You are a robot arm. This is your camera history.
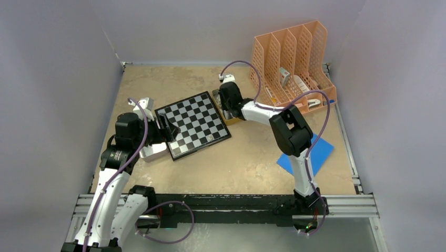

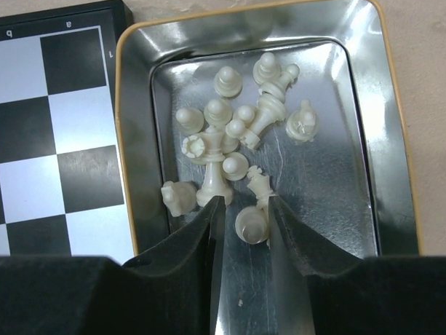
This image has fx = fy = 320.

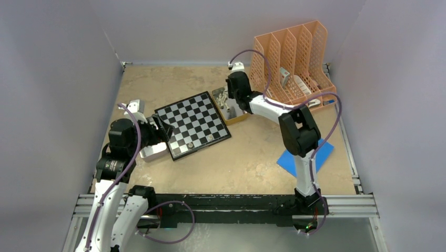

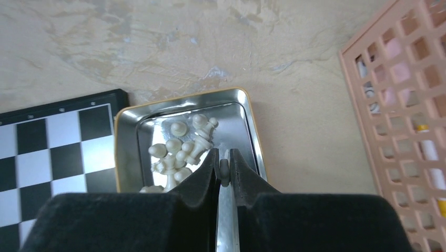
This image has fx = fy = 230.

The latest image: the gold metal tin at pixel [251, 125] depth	21.3cm.
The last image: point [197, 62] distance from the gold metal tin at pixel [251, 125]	9.7cm.
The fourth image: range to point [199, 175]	9.7cm.
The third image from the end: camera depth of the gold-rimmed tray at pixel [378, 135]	15.2cm.
